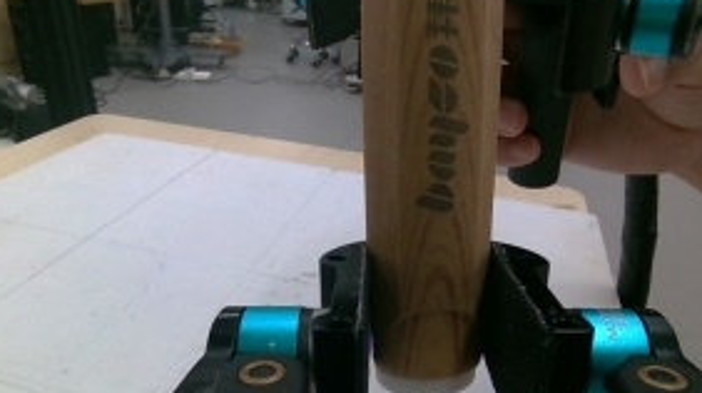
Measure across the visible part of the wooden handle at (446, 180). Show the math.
Real size: about 2.0 cm
Edge pixels: (367, 180), (491, 180)
Size in pixels = 491 - 367 = 124 px
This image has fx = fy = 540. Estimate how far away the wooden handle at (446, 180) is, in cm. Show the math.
Distance = focal length * real size / size in pixels = 540 * 2.0 / 124 = 8.7 cm
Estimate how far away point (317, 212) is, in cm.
45.3
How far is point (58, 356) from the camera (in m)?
0.284
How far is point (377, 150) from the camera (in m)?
0.085
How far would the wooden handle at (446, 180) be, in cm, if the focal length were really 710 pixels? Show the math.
Distance = focal length * real size / size in pixels = 710 * 2.0 / 124 = 11.5 cm
